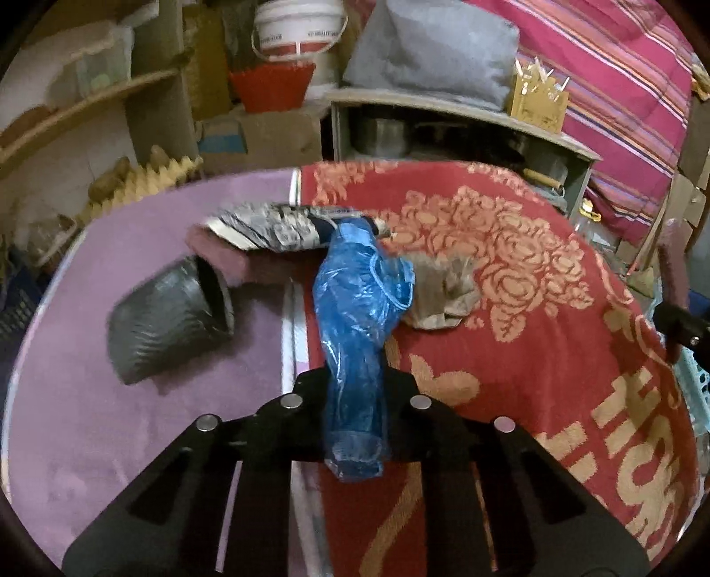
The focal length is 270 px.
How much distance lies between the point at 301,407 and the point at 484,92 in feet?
2.58

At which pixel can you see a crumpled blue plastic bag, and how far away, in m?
(360, 302), 0.106 m

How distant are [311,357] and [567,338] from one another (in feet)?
0.60

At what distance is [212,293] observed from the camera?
0.14 meters

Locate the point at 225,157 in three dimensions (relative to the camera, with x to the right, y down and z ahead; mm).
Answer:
(-324, -313, 582)

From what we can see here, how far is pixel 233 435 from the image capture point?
0.07m

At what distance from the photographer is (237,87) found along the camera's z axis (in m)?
0.51

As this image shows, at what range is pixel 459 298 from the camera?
0.509 ft

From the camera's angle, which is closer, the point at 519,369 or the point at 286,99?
the point at 519,369

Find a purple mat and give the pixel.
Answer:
(133, 422)

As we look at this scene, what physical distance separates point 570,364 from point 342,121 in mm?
704

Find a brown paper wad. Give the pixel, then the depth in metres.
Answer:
(444, 293), 0.146 metres

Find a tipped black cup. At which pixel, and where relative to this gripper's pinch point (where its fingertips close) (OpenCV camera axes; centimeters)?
(169, 320), offset (-9.7, -1.5, -1.2)

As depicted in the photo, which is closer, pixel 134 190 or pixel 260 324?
pixel 260 324

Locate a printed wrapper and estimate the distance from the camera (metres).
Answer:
(280, 227), 0.130 metres

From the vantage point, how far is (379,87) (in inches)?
26.28

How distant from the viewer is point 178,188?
30.2 cm

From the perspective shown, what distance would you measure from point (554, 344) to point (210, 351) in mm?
228

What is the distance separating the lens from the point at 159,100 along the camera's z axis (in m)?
0.45

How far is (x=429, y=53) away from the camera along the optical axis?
0.51 meters

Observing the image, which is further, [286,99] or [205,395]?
[286,99]

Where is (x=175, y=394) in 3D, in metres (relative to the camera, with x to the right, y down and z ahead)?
(-0.109, 0.068, 0.130)
